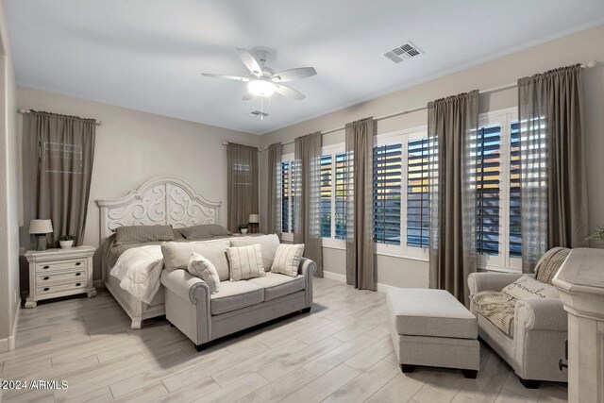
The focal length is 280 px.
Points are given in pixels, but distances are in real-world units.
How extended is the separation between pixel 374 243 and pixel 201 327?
2.66m

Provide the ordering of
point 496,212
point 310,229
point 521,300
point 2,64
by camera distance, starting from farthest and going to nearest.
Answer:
point 310,229, point 496,212, point 2,64, point 521,300

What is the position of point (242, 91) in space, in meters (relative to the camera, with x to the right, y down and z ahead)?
(-0.85, -1.57, 3.97)

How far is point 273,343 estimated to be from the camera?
8.67ft

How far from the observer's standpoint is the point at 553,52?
276 centimetres

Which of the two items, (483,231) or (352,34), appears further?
(483,231)

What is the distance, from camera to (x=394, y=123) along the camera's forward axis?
399cm

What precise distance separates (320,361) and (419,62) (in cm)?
328

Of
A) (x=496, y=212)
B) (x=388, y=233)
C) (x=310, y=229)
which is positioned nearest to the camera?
(x=496, y=212)

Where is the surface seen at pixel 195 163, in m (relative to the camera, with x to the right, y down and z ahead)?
(-2.04, -0.73, 5.38)

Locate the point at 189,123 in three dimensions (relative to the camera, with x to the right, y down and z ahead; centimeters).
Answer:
(-214, -149, 531)

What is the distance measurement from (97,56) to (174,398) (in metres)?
3.43

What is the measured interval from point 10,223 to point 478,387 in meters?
4.18

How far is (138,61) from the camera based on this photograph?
3162 mm

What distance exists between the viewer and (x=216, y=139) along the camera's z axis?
568cm

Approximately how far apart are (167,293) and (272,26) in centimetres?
287

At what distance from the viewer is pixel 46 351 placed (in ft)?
8.08

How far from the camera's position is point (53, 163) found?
12.8 ft

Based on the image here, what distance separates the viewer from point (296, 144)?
17.5ft

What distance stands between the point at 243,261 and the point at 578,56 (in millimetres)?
3890

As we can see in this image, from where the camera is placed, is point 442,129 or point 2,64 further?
point 442,129

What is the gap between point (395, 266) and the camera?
13.0 ft

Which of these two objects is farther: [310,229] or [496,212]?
[310,229]
